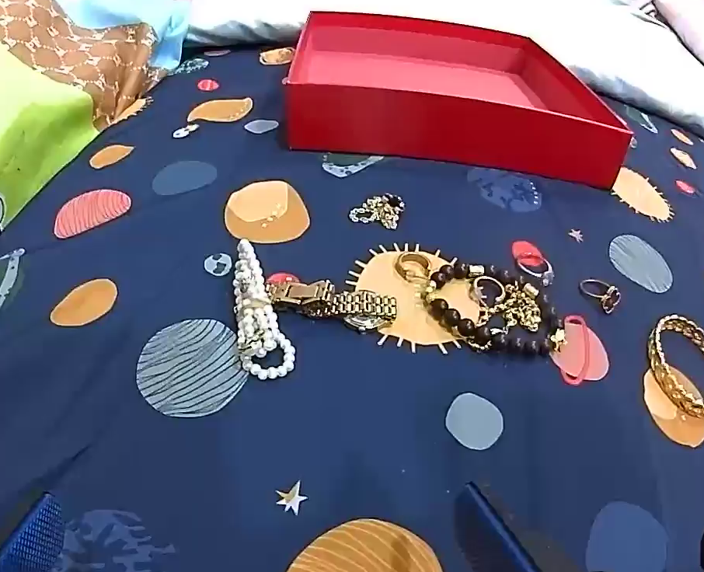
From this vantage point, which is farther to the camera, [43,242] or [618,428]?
[43,242]

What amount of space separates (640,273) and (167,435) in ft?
0.903

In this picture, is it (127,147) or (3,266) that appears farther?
(127,147)

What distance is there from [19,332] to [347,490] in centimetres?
16.6

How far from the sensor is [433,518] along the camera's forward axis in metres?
0.150

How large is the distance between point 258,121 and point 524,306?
0.763 feet

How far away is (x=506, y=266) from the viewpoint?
9.75 inches

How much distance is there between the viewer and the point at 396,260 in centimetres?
24.1

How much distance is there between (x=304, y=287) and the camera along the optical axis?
209mm

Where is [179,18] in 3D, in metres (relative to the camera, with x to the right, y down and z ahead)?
(-0.172, -0.305, 0.448)

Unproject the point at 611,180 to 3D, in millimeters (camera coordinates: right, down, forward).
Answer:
(191, -80, 306)

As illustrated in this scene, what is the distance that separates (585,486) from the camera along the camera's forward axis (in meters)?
0.162

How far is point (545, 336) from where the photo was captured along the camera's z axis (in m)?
0.214

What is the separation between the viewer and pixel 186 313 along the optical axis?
0.203 m

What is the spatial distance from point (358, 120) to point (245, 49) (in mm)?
276

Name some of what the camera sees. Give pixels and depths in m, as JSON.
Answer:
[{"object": "red box", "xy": [449, 135], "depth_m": 0.297}]

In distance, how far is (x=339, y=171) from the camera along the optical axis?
287 mm

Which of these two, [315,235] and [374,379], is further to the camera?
[315,235]
